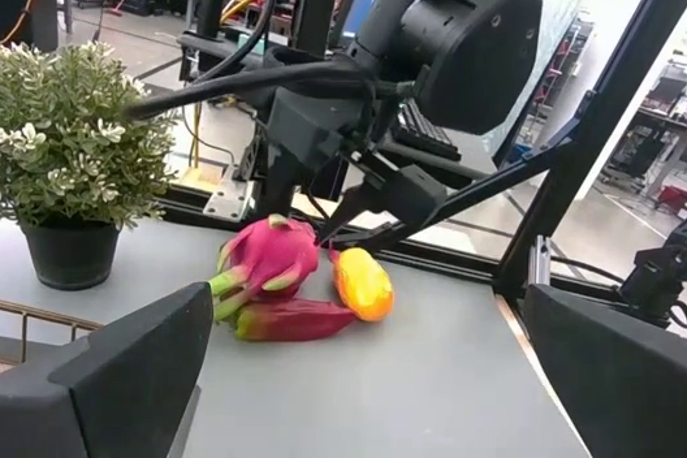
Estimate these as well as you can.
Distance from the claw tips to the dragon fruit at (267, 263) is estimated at 31 cm.
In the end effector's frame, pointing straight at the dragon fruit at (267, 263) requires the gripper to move down.
